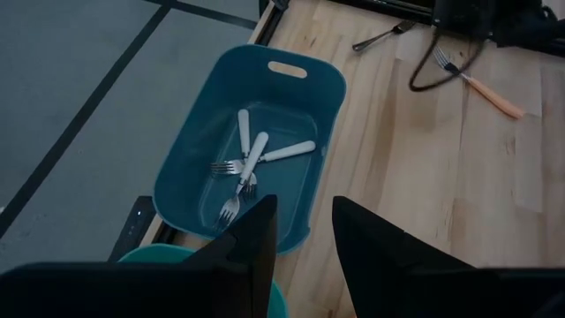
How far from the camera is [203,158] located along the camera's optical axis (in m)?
0.42

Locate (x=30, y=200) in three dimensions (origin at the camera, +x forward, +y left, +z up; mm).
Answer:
(1288, 1157, -173)

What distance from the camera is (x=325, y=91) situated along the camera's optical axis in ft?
1.44

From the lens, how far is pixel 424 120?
50.4cm

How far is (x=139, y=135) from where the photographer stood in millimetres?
1431

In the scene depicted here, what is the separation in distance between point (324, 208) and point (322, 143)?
99 mm

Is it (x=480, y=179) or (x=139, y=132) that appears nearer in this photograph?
(x=480, y=179)

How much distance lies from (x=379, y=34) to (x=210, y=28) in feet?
4.71

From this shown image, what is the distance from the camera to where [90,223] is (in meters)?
1.25

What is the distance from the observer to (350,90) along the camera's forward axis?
0.53m

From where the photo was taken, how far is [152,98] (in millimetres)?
1525

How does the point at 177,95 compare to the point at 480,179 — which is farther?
the point at 177,95

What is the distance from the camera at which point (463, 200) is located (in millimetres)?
446

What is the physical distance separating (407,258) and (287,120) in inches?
17.52

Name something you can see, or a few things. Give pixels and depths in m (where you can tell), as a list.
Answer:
- black cable (426, 88)
- blue bin (252, 155): 0.455 m

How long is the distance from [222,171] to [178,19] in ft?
5.59

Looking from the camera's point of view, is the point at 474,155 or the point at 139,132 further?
the point at 139,132

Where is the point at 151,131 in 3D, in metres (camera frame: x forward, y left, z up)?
(1.441, 0.673, 0.157)
